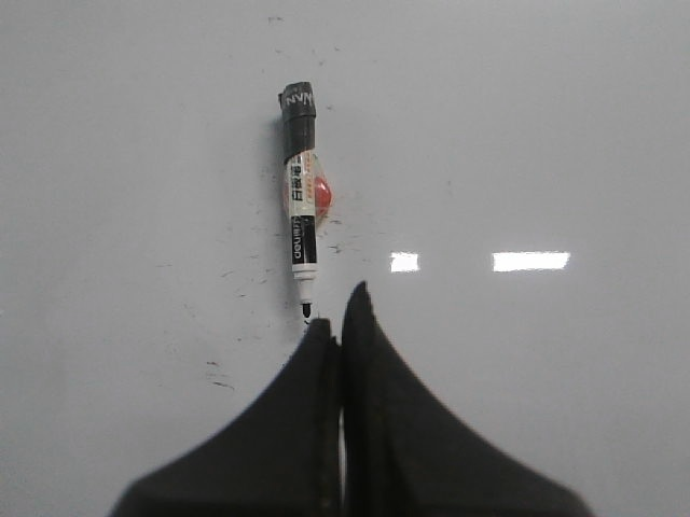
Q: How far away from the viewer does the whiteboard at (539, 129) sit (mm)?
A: 339 millimeters.
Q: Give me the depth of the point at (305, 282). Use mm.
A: 305 millimeters, roughly.
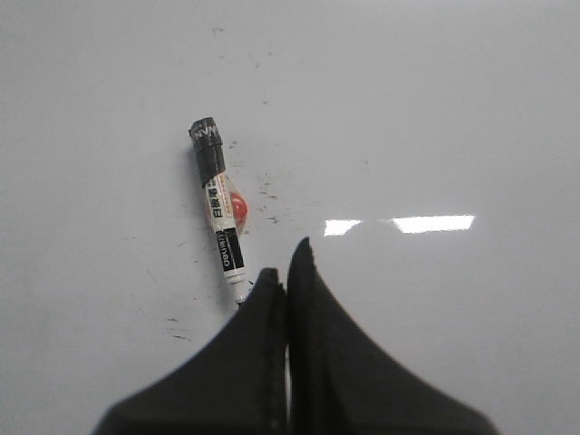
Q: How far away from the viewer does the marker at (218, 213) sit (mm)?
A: 307 millimeters.
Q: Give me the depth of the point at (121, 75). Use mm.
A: 351 millimeters, roughly.
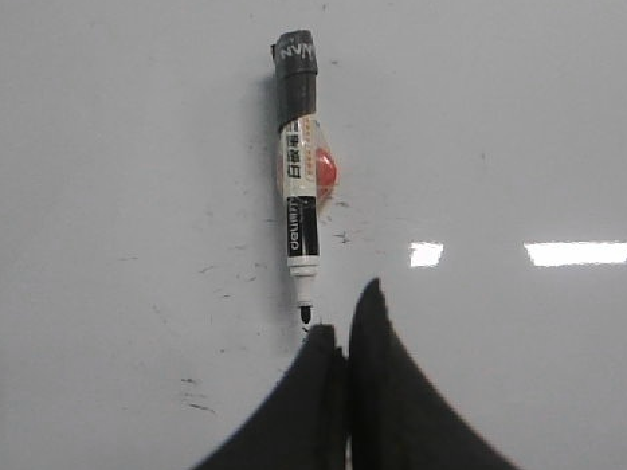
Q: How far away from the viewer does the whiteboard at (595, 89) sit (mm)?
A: 329 millimeters.
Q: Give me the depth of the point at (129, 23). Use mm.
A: 351 millimeters, roughly.
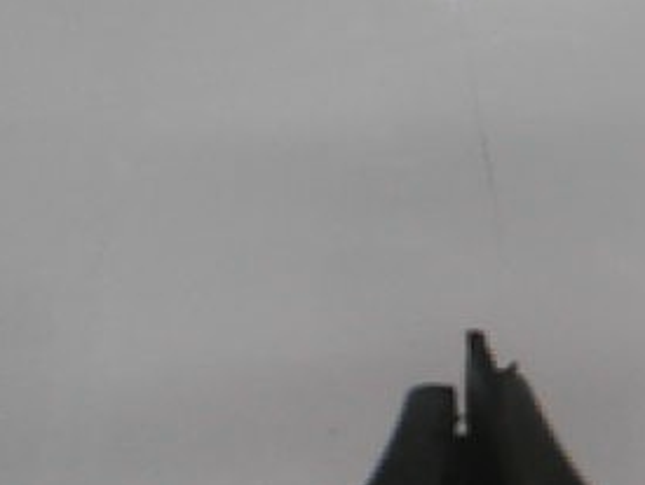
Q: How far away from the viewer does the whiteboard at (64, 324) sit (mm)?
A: 330 millimeters.
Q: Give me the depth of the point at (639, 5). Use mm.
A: 293 millimeters, roughly.
